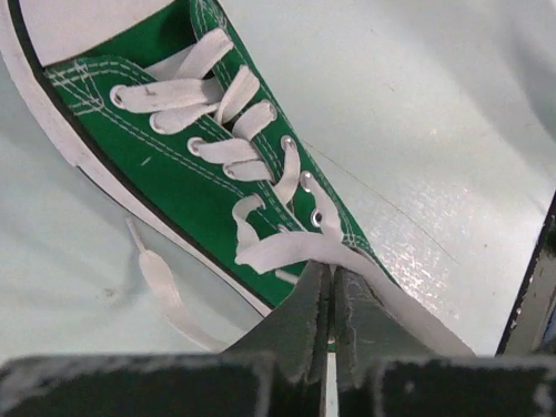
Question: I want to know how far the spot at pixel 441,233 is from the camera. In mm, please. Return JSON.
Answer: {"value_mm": 354}

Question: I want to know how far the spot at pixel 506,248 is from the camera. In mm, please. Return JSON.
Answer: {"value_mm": 401}

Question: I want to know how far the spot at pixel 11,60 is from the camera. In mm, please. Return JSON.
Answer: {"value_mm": 190}

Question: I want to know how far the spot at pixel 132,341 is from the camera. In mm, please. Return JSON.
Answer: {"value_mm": 243}

